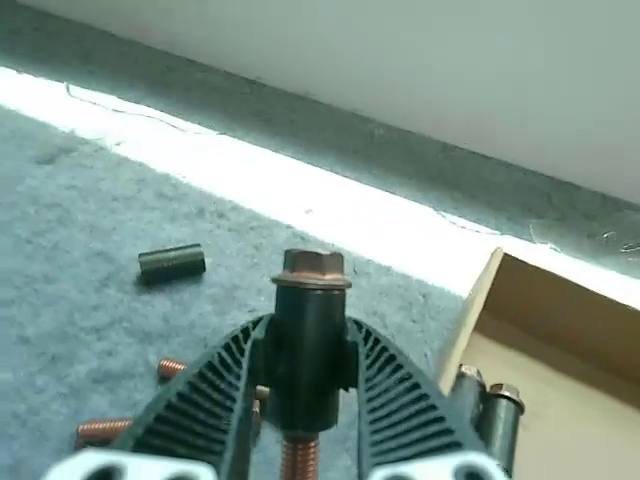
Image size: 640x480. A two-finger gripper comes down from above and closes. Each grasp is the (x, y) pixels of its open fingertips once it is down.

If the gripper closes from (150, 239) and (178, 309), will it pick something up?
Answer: Yes

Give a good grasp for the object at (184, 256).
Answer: [[118, 265], [227, 275]]

